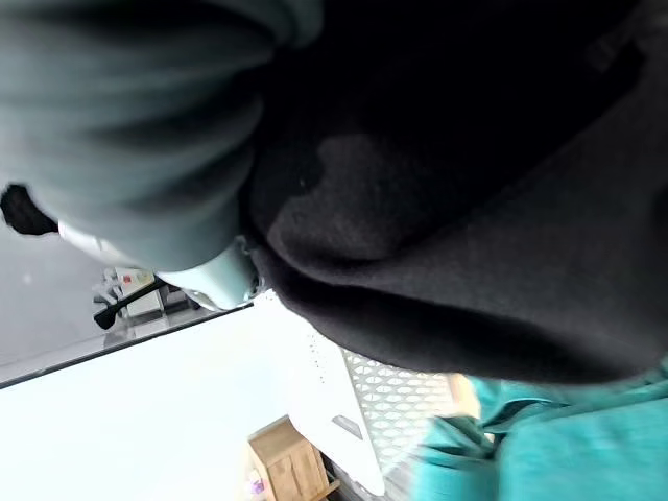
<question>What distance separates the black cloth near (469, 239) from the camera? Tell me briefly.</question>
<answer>The black cloth near (469, 239) lies at roughly 0.064 meters from the camera.</answer>
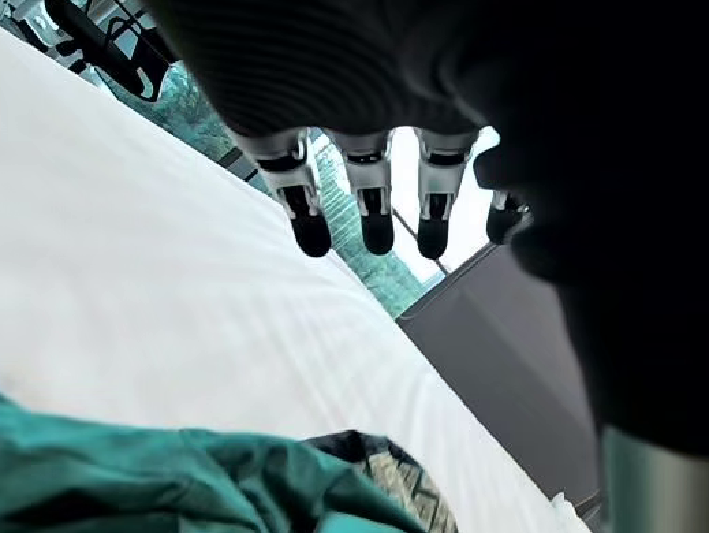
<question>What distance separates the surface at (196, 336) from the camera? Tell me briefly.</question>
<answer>The surface at (196, 336) lies at roughly 0.279 meters from the camera.</answer>
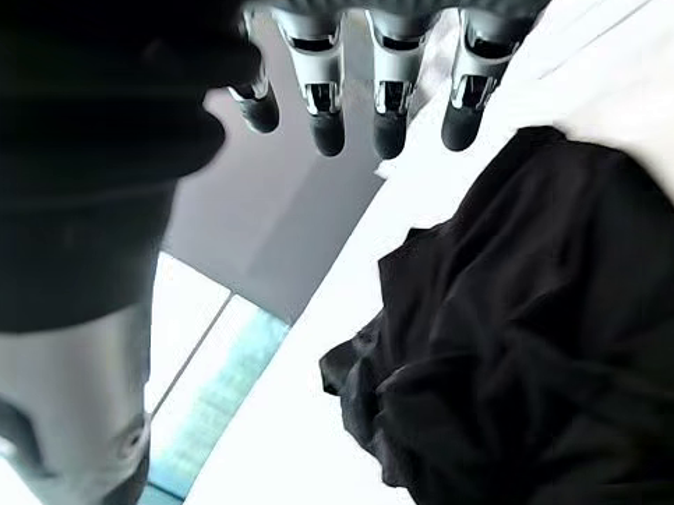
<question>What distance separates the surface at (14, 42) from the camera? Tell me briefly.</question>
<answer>The surface at (14, 42) lies at roughly 0.046 meters from the camera.</answer>
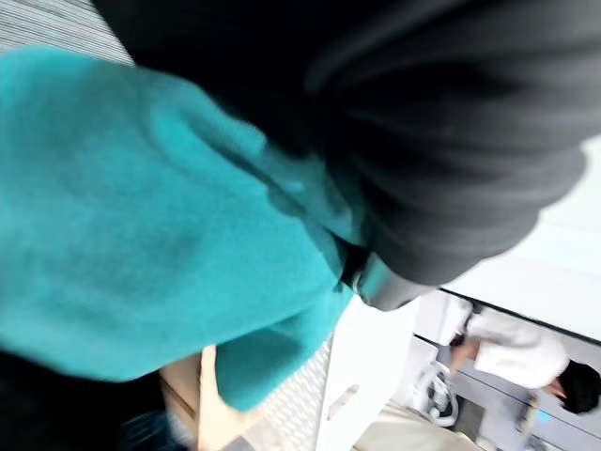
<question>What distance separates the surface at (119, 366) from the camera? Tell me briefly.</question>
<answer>The surface at (119, 366) lies at roughly 0.103 meters from the camera.</answer>
